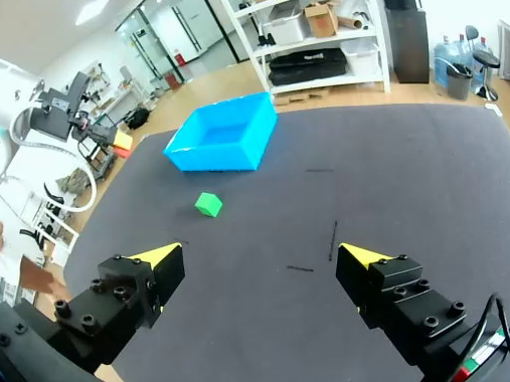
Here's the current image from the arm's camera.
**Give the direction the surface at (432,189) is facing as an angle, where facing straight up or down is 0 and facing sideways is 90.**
0 degrees

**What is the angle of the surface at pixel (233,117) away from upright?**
4 degrees

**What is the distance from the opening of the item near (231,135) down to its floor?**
7.1 cm

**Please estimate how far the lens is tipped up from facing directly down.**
44 degrees

